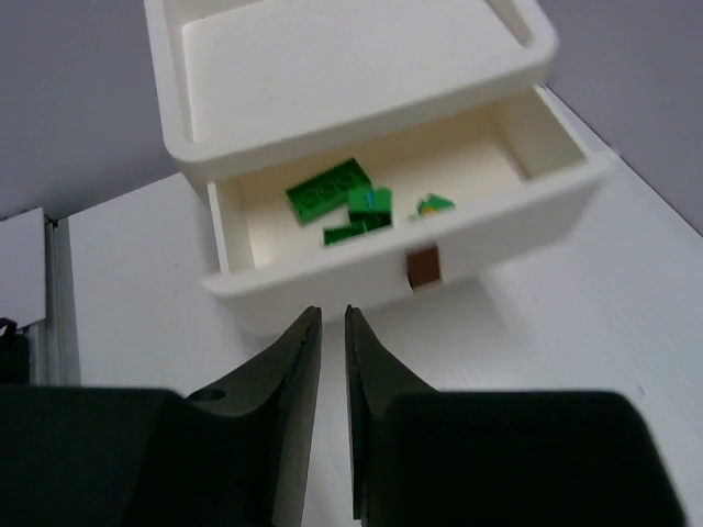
Along where the gripper points, the separation between its tips and the shallow cream-white plastic drawer at column 501, row 143 is 8.8 inches.
Lining my fingers up with the shallow cream-white plastic drawer at column 501, row 143 takes a sideways move of 5.0 inches to the right.
